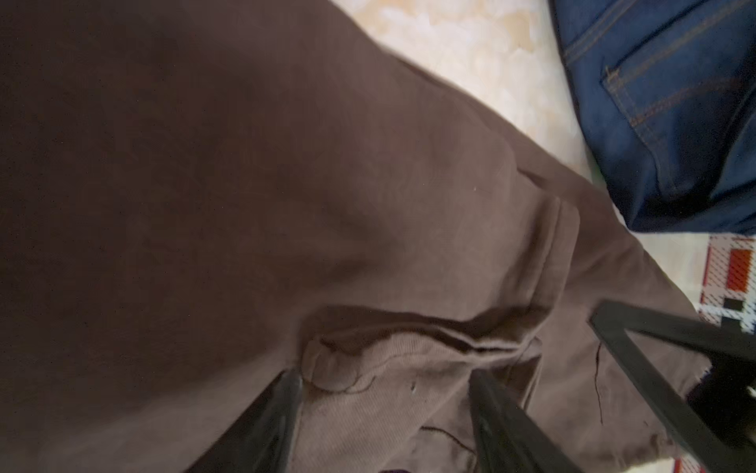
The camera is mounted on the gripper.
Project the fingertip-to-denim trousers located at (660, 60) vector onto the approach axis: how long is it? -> 17.7 centimeters.
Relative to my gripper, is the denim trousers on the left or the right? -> Right.
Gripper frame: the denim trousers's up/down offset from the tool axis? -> Up: 10.8 centimeters.
